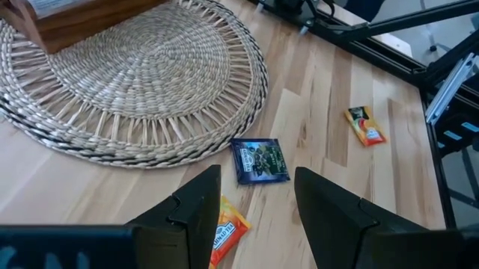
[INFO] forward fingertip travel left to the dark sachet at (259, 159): 20 centimetres
